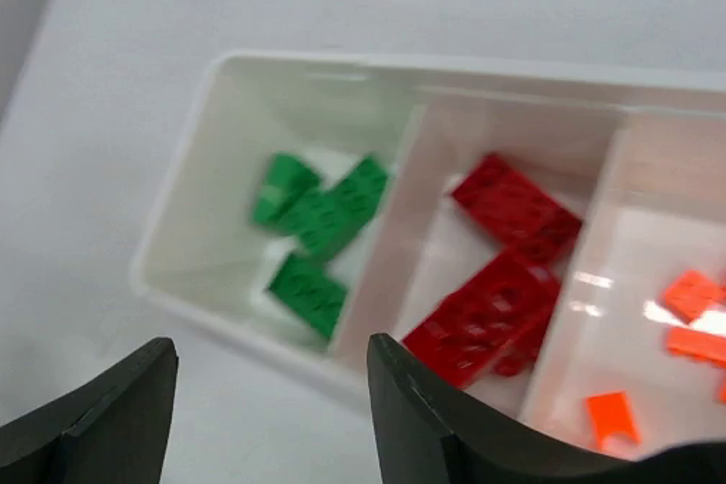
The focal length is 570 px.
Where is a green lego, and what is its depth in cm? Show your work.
Location: (289, 178)
Opposite edges: (252, 217), (302, 162)
Size in pixels = sqrt((302 - 252)^2 + (217 - 162)^2) = 74 px
Real size ≈ 4.5 cm
Depth = focal length * real size / size in pixels = 570 * 4.5 / 74 = 34.7 cm
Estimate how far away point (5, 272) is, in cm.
54.1
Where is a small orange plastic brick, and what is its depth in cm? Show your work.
Location: (610, 414)
Opposite edges: (593, 425), (630, 415)
Size in pixels = sqrt((630 - 593)^2 + (425 - 415)^2) = 38 px
Real size ≈ 1.6 cm
Depth = focal length * real size / size in pixels = 570 * 1.6 / 38 = 24.0 cm
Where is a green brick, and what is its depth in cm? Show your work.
Location: (302, 285)
Opposite edges: (296, 312), (326, 276)
Size in pixels = sqrt((326 - 296)^2 + (312 - 276)^2) = 47 px
Real size ≈ 2.9 cm
Depth = focal length * real size / size in pixels = 570 * 2.9 / 47 = 35.2 cm
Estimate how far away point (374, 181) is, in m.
0.329
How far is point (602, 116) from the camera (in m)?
0.217
